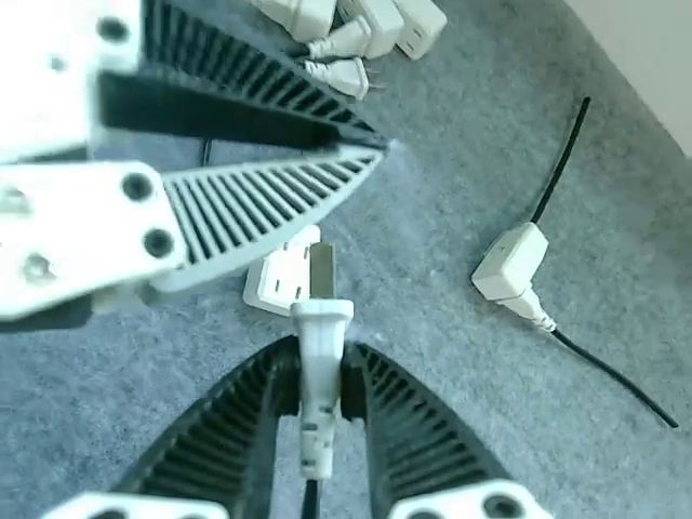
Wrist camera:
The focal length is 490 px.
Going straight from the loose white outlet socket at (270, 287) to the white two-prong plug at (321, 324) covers 12 centimeters.
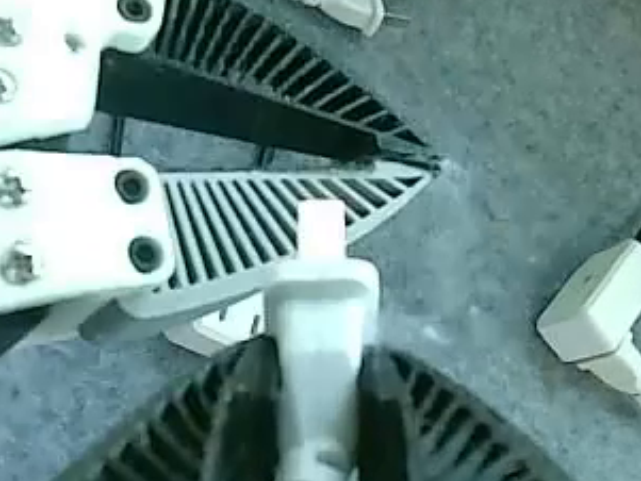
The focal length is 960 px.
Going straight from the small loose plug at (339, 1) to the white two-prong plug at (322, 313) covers 25 centimeters.
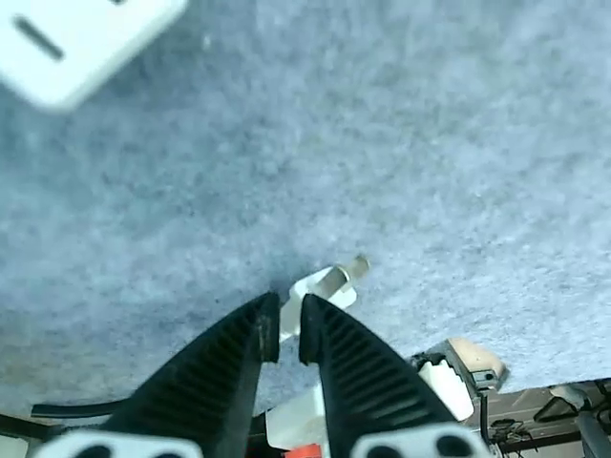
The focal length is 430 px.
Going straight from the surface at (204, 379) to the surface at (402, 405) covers 4 centimeters.
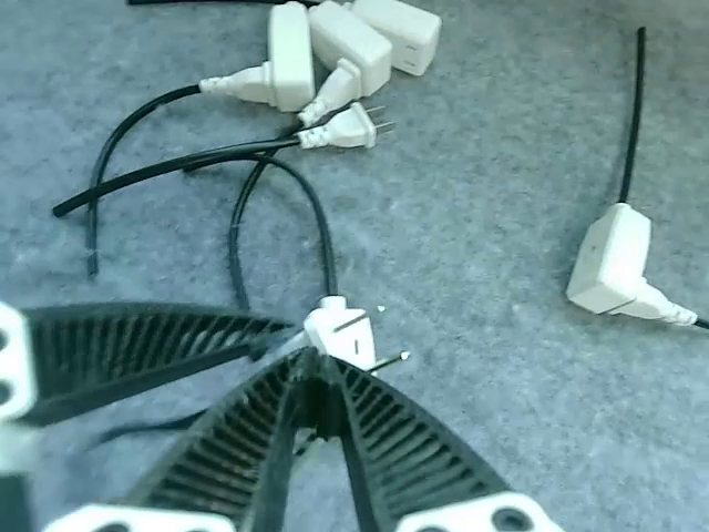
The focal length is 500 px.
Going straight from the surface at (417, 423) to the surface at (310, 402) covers 3 centimeters.
